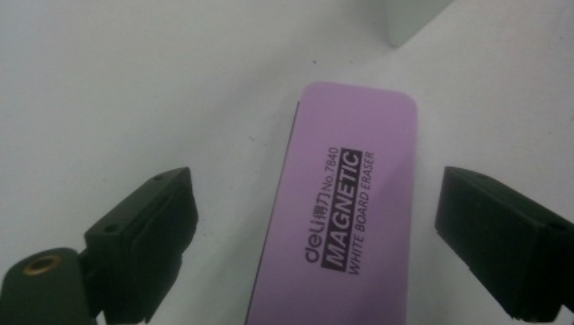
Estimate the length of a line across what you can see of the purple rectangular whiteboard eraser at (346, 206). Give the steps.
True span ≈ 5.0 cm
Edges: (275, 202), (410, 210)
Span in pixels = √((410 − 275)² + (210 − 202)²) = 135 px
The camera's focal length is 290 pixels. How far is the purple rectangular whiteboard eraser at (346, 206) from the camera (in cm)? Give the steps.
Depth = focal length × true span ÷ span in pixels = 290 × 5.0 ÷ 135 = 10.7 cm
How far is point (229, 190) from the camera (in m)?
0.148
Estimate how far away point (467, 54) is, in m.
0.169
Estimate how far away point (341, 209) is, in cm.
10.9
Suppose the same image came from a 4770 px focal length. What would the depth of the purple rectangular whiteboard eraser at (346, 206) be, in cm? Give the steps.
Depth = focal length × true span ÷ span in pixels = 4770 × 5.0 ÷ 135 = 176.7 cm
